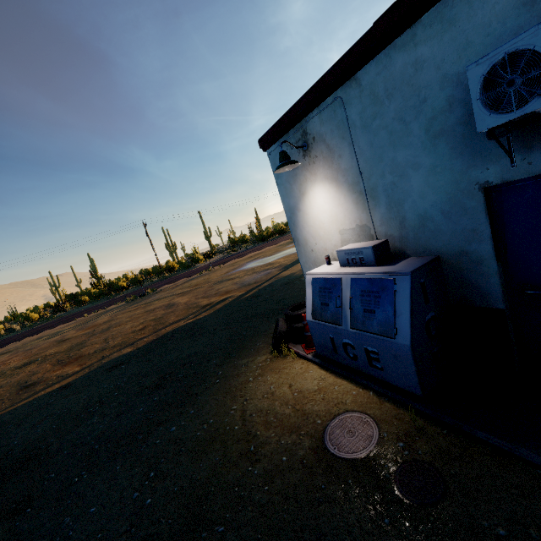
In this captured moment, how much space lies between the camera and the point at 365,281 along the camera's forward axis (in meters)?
3.63

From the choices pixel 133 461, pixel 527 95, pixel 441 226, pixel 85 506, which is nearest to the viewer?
pixel 527 95

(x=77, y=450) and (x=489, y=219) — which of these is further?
(x=77, y=450)

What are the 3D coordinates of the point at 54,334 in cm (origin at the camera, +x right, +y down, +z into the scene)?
(-1548, 457, 1939)

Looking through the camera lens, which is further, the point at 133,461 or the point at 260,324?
the point at 260,324

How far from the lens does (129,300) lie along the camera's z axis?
77.8 ft

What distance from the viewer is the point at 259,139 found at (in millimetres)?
5602

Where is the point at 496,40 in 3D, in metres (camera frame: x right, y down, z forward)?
(1.95, -1.99, 2.34)

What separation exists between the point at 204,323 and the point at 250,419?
259 inches

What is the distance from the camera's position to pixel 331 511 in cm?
249

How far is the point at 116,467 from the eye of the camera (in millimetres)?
4199

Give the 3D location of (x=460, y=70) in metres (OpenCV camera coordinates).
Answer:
(1.83, -1.93, 2.61)

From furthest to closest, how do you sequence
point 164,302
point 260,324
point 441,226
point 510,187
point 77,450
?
1. point 164,302
2. point 260,324
3. point 77,450
4. point 441,226
5. point 510,187

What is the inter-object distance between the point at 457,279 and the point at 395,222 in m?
1.05

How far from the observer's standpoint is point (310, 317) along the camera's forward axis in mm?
4742

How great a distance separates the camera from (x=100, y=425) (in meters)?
5.56

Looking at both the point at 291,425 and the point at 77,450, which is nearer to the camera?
the point at 291,425

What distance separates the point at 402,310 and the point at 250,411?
2.79 meters

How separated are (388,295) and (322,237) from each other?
209 centimetres

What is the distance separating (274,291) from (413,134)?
29.1 ft

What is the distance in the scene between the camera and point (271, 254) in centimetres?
2488

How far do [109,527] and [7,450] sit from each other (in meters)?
4.64

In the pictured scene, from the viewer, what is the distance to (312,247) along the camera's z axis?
5496 mm
